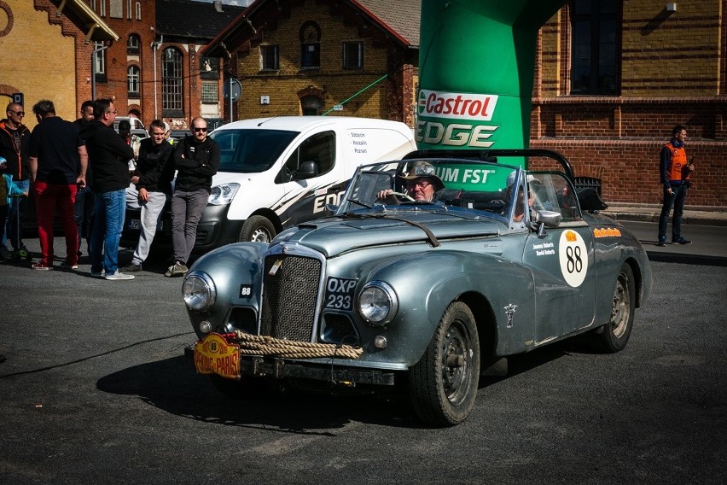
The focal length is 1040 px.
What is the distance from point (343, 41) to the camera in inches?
1590

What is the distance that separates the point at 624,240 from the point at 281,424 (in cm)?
364

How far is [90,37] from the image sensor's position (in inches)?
1793

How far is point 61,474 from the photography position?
5.04 metres

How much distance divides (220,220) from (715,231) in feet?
36.3

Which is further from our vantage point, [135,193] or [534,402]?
[135,193]

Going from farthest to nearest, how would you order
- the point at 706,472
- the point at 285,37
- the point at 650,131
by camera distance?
the point at 285,37 → the point at 650,131 → the point at 706,472

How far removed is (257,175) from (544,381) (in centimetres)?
677

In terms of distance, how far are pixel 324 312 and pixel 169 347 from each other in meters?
2.71

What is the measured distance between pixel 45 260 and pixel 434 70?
230 inches

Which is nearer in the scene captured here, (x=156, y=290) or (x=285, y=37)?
(x=156, y=290)

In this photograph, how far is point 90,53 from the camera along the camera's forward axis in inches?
1779

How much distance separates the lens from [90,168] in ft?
41.9

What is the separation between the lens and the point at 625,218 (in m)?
22.9

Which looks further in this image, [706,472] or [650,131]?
[650,131]

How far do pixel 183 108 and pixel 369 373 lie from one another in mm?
75885

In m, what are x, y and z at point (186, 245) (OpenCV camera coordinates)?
(-2.13, 0.04, 12.49)

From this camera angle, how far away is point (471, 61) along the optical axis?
14.3m

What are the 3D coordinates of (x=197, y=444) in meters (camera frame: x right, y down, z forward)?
(-0.89, 1.09, 5.59)

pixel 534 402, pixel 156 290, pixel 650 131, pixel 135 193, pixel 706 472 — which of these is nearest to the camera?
pixel 706 472

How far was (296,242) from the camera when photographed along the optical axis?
618 cm

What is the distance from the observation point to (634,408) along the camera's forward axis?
646cm

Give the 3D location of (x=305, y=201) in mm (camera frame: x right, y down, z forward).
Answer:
(-759, -534, 13664)
